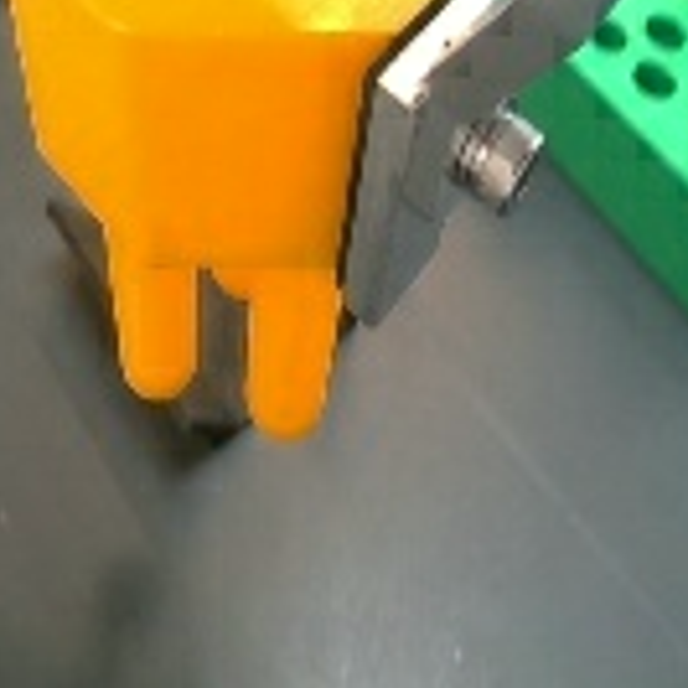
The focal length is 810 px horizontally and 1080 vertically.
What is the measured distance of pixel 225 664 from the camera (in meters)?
0.338

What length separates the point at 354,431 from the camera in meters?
0.393

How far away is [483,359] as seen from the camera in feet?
1.376

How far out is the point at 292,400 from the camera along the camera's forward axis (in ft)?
0.590

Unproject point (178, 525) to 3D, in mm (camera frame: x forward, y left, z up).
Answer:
(361, 75, -61)

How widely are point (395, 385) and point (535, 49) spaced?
305 mm

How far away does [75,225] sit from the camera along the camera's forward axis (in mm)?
380

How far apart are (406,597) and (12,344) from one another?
8.27 inches

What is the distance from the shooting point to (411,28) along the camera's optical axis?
4.61 inches

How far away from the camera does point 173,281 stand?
0.545 ft

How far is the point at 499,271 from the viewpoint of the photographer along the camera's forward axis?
0.444 metres

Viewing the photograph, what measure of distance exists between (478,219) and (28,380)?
24.8 centimetres

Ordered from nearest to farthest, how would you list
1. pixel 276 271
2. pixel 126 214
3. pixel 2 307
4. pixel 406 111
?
pixel 406 111 → pixel 126 214 → pixel 276 271 → pixel 2 307

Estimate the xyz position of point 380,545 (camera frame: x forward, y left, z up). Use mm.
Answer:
(370, -15, -67)

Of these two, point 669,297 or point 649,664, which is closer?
point 649,664

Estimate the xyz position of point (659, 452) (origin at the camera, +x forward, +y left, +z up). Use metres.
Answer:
(0.409, -0.145, -0.037)

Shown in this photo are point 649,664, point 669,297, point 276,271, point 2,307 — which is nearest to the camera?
point 276,271

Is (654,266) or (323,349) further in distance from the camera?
(654,266)

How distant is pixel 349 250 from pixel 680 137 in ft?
1.129

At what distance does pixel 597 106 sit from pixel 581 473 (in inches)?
5.78

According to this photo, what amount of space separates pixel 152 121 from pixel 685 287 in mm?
379

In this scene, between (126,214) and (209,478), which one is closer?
(126,214)

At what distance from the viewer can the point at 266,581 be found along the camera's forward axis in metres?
0.356
